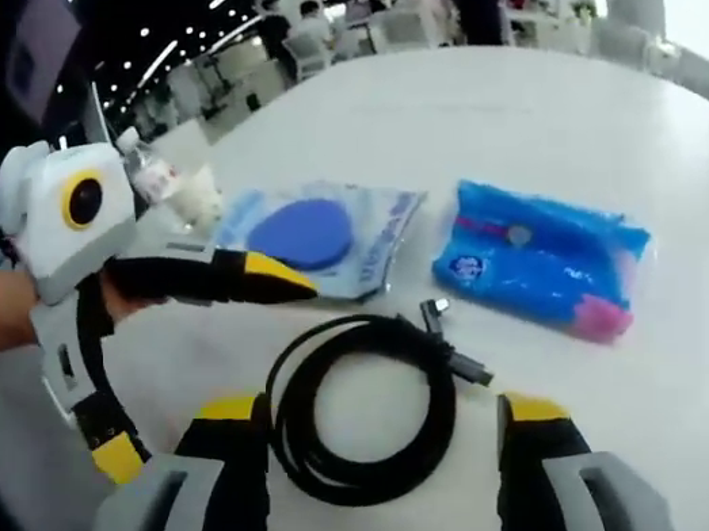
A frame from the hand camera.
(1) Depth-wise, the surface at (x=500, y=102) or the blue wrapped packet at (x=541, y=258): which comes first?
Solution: The blue wrapped packet at (x=541, y=258), by the look of it.
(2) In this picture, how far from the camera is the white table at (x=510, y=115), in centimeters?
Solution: It's about 30 centimetres away.
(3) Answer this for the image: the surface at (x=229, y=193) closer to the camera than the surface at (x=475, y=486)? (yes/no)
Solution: no
